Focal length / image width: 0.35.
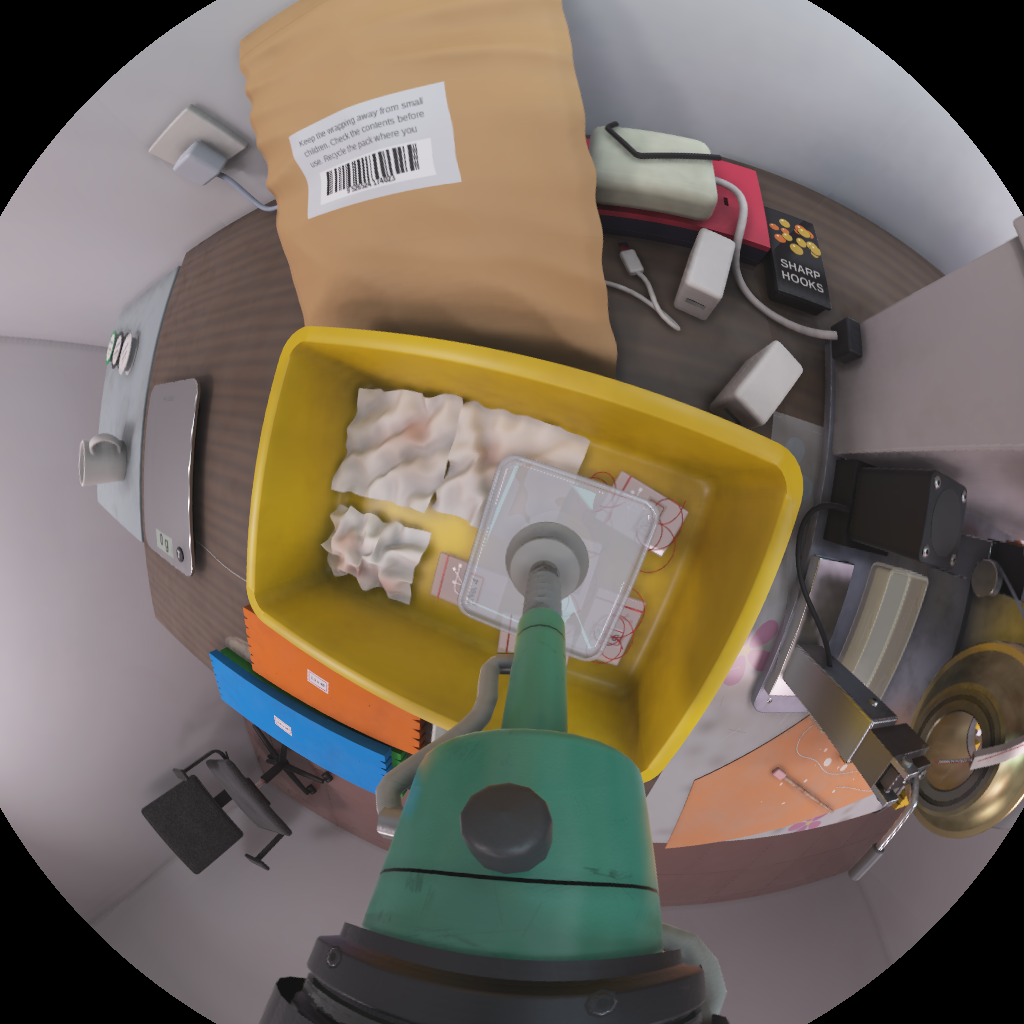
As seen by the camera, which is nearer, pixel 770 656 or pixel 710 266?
pixel 710 266

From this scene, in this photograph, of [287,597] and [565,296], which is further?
[287,597]

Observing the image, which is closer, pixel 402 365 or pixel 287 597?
pixel 402 365

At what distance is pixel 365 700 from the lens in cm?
24.0

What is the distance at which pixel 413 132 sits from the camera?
0.306 feet

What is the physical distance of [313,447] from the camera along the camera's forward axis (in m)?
0.195

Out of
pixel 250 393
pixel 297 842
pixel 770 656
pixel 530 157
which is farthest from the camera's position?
pixel 297 842

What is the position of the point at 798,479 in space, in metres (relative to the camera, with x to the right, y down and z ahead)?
(0.114, -0.013, 0.110)

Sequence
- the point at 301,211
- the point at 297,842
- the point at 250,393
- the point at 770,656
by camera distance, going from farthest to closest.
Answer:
the point at 297,842, the point at 250,393, the point at 770,656, the point at 301,211

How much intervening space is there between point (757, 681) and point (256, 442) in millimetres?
435

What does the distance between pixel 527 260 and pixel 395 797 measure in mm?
201

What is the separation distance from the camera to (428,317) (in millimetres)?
172

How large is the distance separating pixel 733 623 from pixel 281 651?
0.337 metres

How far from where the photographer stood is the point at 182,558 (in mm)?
277

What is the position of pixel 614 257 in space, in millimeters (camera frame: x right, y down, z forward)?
(64, -158, 176)

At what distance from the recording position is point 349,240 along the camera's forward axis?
14.1 cm

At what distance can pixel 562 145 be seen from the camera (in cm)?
9.3

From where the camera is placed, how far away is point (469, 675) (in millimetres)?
190

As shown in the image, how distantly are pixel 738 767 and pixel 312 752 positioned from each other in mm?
382

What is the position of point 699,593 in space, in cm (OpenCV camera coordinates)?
(9.6, 4.2, 16.1)

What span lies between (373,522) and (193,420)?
260mm

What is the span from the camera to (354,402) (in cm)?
21.4

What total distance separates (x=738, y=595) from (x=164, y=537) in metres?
0.547
